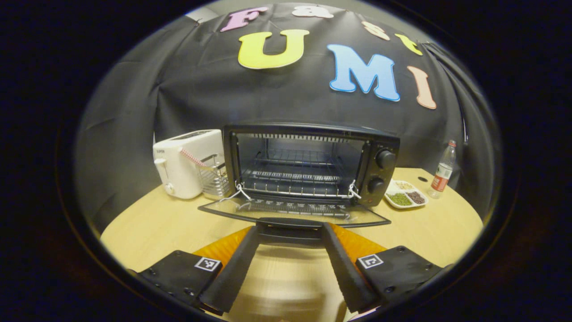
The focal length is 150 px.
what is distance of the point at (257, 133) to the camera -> roughly 25 cm
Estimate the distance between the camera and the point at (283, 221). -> roughly 14 cm
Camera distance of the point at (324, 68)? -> roughly 46 cm
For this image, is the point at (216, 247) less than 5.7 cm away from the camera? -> no
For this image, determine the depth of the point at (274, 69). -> roughly 47 cm
